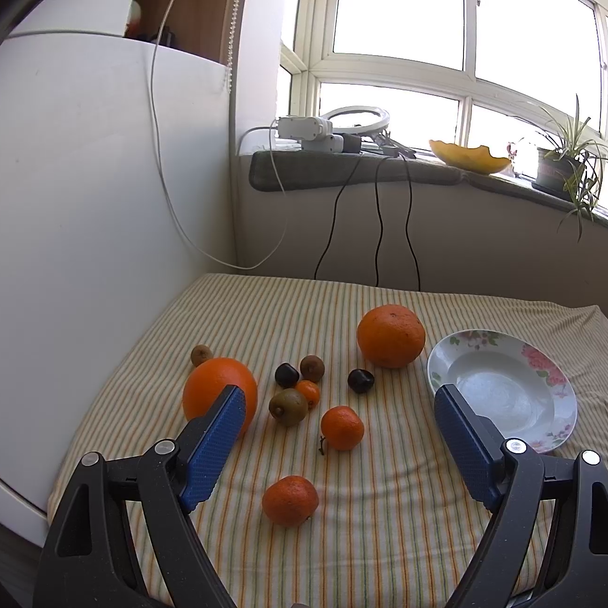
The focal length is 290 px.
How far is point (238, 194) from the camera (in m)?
0.54
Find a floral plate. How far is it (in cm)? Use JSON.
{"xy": [505, 379], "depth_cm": 28.5}
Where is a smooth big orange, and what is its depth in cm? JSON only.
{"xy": [391, 336], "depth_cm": 27.8}
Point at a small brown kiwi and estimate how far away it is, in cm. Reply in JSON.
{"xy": [289, 406], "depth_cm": 22.3}
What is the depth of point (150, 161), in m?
0.27
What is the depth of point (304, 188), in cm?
51.5
